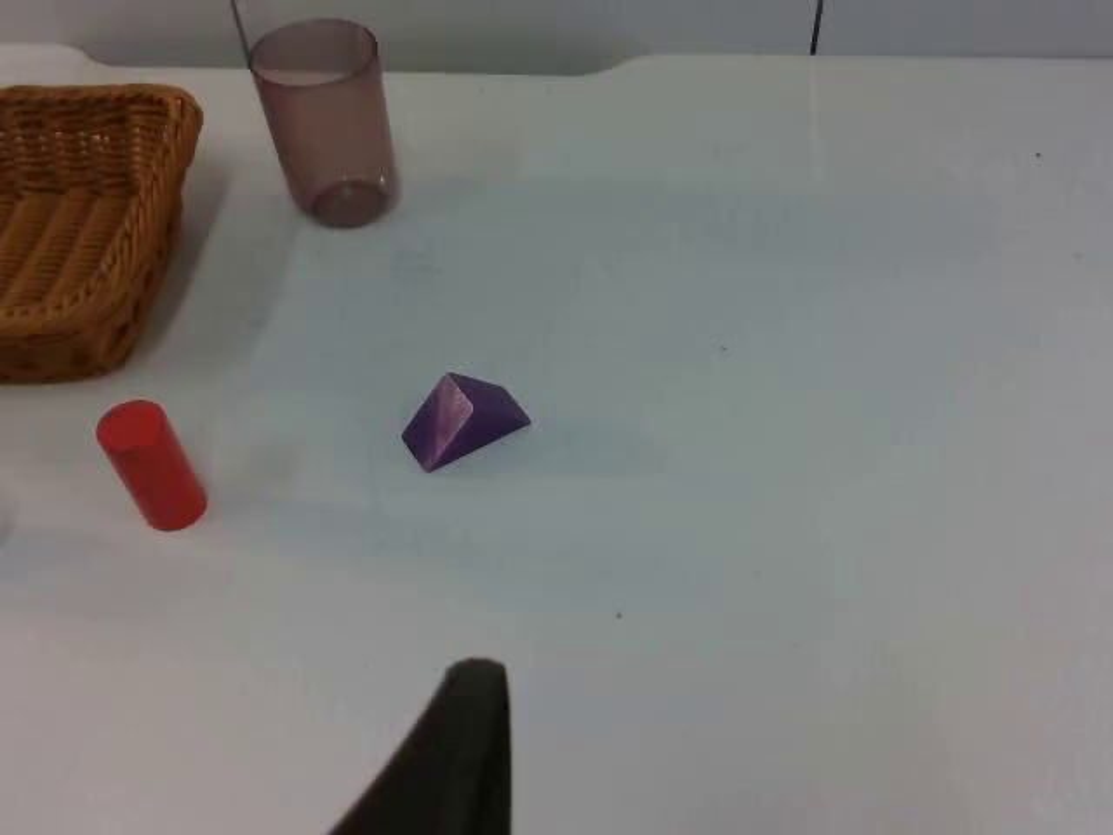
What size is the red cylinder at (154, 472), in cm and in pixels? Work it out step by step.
Actual size ≈ 6.2 cm
Endpoints: (119, 404), (183, 527)
Size in pixels = √((183 - 119)² + (527 - 404)²) = 139 px
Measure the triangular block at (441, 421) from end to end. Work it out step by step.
Actual size ≈ 5.6 cm
Endpoints: (402, 440), (507, 390)
Size in pixels = √((507 - 402)² + (440 - 390)²) = 116 px
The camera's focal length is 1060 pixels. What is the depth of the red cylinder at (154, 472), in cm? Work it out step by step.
Distance from the camera = focal length × actual size / size in pixels = 1060 × 6.2 / 139 = 47.3 cm
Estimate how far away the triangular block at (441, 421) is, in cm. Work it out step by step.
Distance from the camera = focal length × actual size / size in pixels = 1060 × 5.6 / 116 = 51.2 cm
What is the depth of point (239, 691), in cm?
41.6
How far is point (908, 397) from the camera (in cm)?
51.4
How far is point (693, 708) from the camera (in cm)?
40.5
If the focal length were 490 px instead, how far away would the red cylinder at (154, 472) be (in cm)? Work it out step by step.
Distance from the camera = focal length × actual size / size in pixels = 490 × 6.2 / 139 = 21.9 cm
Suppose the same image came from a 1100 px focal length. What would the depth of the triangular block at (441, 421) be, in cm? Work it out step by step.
Distance from the camera = focal length × actual size / size in pixels = 1100 × 5.6 / 116 = 53.1 cm
